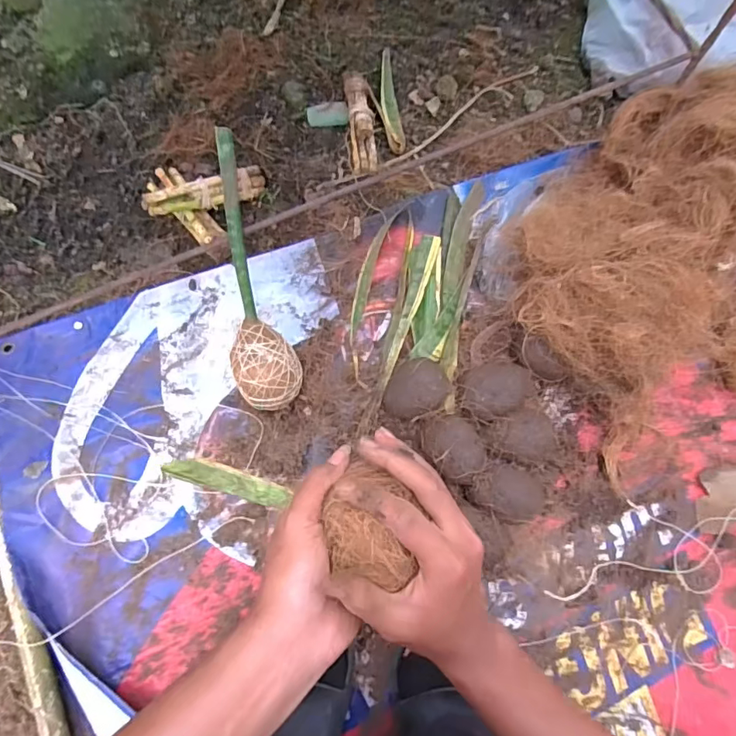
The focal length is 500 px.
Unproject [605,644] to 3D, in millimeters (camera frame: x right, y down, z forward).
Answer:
(247, 287, 517)

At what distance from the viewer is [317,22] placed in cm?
71.6

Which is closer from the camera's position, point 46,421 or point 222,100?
point 46,421

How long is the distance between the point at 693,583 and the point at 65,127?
0.952 metres

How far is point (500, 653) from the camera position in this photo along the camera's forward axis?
31.4 centimetres

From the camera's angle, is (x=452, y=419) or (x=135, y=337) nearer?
(x=452, y=419)

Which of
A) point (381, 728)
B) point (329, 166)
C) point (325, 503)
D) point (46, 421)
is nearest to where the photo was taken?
point (325, 503)

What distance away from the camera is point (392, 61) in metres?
0.702

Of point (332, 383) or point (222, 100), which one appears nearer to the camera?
point (332, 383)

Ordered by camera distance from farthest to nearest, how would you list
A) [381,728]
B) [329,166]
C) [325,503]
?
[329,166] → [381,728] → [325,503]

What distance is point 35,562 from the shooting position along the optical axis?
1.628ft

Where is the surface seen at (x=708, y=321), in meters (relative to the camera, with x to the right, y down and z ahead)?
(0.331, -0.045, 0.483)

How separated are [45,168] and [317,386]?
478 millimetres

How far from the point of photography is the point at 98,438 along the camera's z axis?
555mm

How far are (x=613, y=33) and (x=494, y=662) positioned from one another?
30.48 inches

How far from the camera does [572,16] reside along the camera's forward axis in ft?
2.435

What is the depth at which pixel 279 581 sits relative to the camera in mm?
283

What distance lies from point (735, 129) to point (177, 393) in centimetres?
62.4

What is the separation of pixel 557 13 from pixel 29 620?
102.0cm

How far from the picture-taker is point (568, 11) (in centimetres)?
74.6

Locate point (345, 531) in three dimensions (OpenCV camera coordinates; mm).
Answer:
(-13, 96, 291)

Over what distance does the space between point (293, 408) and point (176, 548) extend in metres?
0.190

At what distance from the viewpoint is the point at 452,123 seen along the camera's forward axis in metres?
0.675
